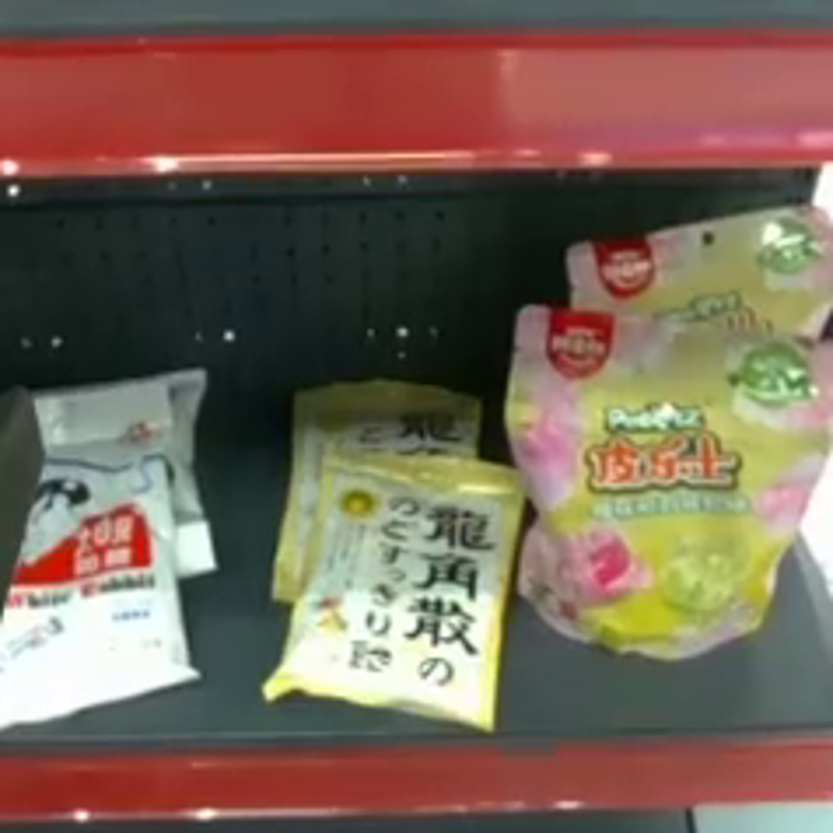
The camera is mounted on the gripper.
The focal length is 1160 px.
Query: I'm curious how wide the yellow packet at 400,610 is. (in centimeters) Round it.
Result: 11 cm
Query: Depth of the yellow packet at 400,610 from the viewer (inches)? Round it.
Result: 27 in
